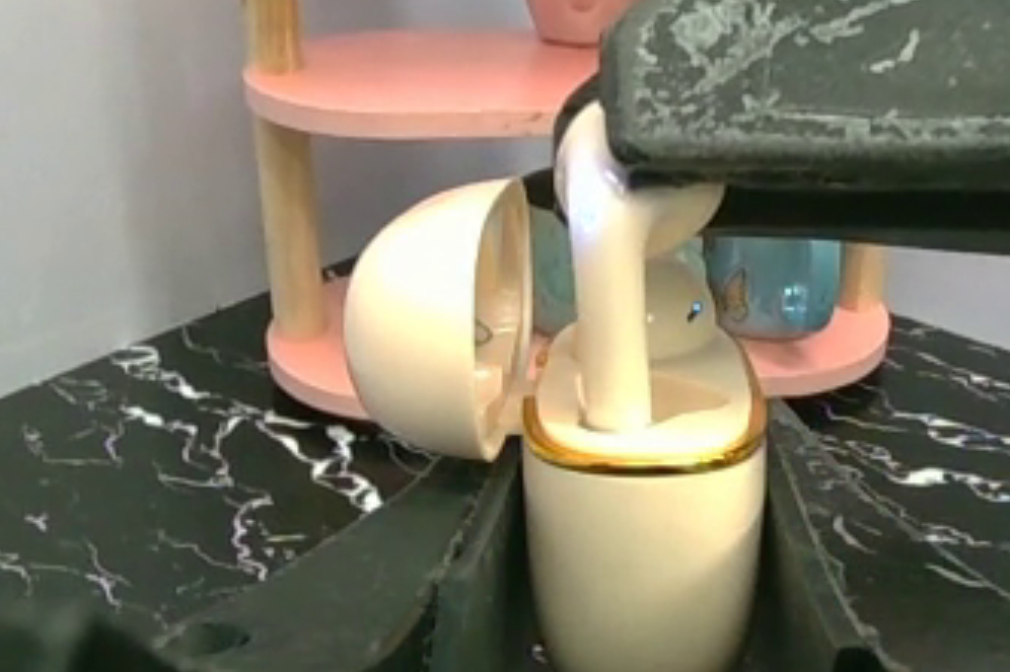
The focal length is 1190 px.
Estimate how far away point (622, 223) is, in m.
0.100
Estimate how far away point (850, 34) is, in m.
0.101
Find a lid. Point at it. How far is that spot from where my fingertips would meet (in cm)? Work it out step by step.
Where the fingertips would meet: at (640, 430), depth ≈ 14.9 cm
Lid: at (439, 296), depth ≈ 10.0 cm
Forward = object depth - fingertip depth = 10.0 - 14.9 = -4.9 cm
Right of the fingertips ≈ -1.6 cm
Down from the fingertips ≈ -1.8 cm
Total distance = sqrt(forward^2 + right^2 + down^2) = sqrt((-4.9)^2 + (-1.6)^2 + (-1.8)^2) = 5.5 cm
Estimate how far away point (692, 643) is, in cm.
10.3
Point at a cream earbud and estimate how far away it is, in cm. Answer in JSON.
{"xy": [622, 226], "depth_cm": 10.0}
